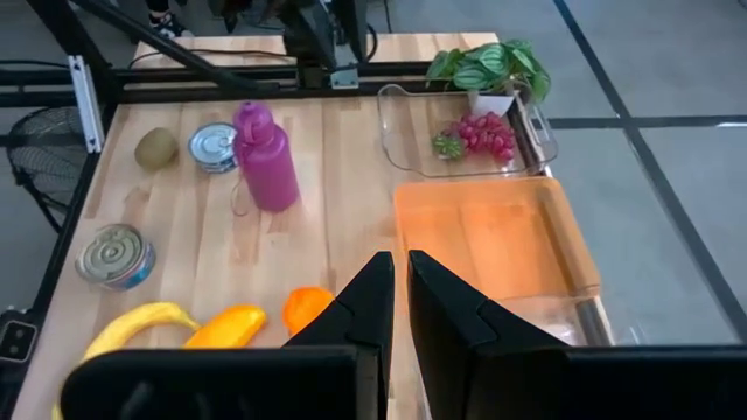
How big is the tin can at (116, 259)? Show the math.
Real size ≈ 8.6 cm
Edges: (95, 238), (139, 283)
Size in the image = √((139 - 95)² + (283 - 238)²) = 63 px
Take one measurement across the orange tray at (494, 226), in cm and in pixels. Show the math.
Real size ≈ 25.7 cm
Edges: (399, 241), (580, 236)
Size in the image = √((580 - 399)² + (241 - 236)²) = 181 px
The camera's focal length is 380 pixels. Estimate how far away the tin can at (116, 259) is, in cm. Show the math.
Distance = focal length × real size / size in the image = 380 × 8.6 / 63 = 51.9 cm
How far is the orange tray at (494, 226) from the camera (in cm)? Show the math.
Distance = focal length × real size / size in the image = 380 × 25.7 / 181 = 54.0 cm
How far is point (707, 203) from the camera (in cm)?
164.1
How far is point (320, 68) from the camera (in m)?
0.681
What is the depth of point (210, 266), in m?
0.543
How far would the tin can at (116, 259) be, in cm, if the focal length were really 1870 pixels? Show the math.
Distance = focal length × real size / size in the image = 1870 × 8.6 / 63 = 255.3 cm
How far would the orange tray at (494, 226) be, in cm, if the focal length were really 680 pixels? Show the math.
Distance = focal length × real size / size in the image = 680 × 25.7 / 181 = 96.6 cm
